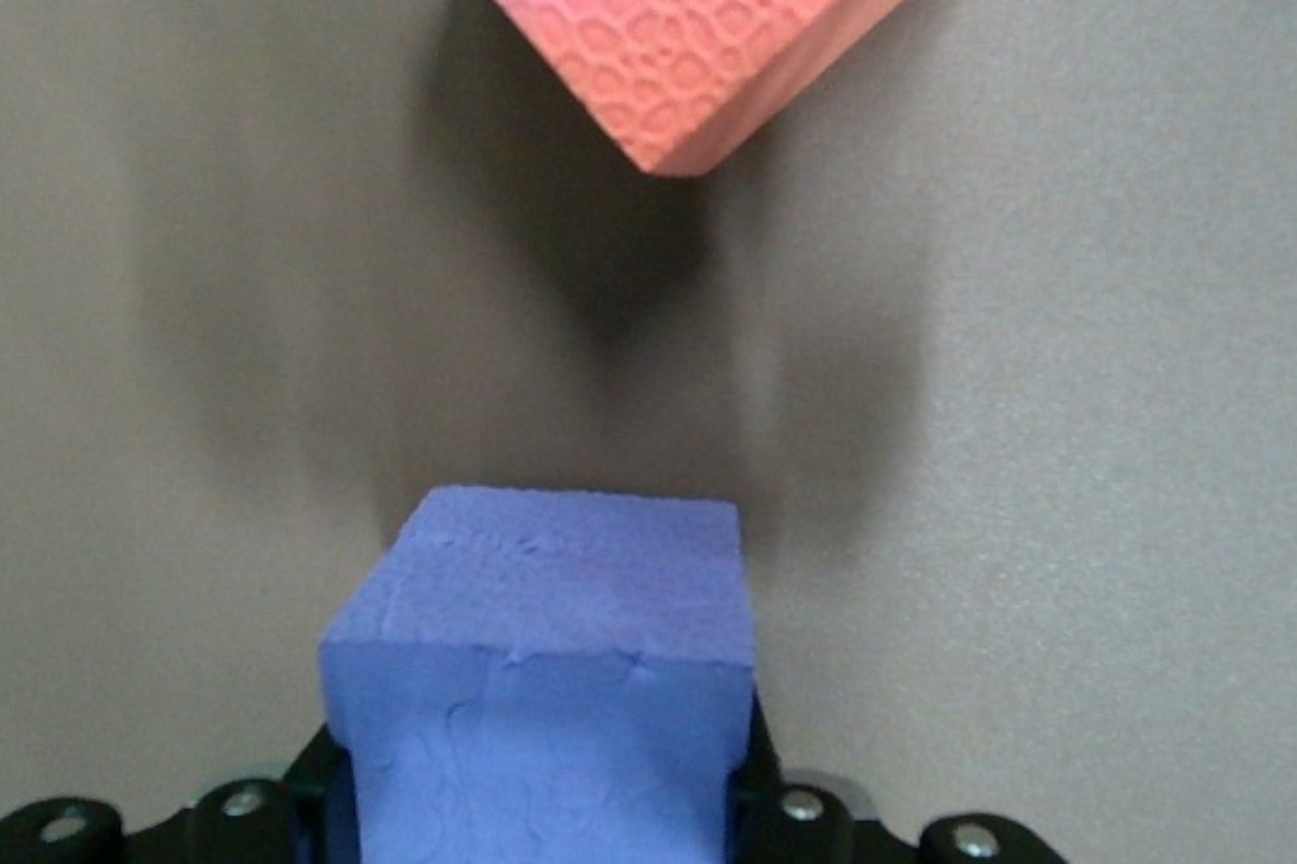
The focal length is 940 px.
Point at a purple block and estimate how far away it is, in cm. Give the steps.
Location: (540, 661)
Opposite edges: (330, 726), (748, 726)
Apparent size = 748 - 330 = 418 px
Real size ≈ 5.7 cm
Distance = focal length · real size / apparent size = 940 · 5.7 / 418 = 12.8 cm
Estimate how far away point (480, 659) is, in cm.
12.4
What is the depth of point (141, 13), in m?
0.174
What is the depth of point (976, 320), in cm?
15.7
